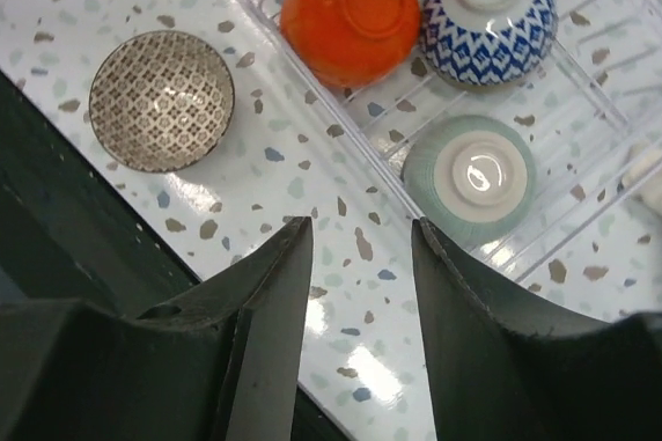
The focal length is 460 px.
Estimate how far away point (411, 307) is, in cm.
40.2
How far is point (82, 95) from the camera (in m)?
0.424
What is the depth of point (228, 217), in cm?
41.1
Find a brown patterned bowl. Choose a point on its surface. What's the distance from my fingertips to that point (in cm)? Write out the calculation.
Where the fingertips would meet: at (360, 227), depth ≈ 14.9 cm
Brown patterned bowl: at (161, 100), depth ≈ 41.0 cm
Forward = object depth - fingertip depth = 41.0 - 14.9 = 26.1 cm
Right of the fingertips ≈ -18.2 cm
Down from the fingertips ≈ -8.4 cm
Straight-line distance = sqrt(forward^2 + right^2 + down^2) = sqrt(26.1^2 + (-18.2)^2 + (-8.4)^2) = 32.9 cm
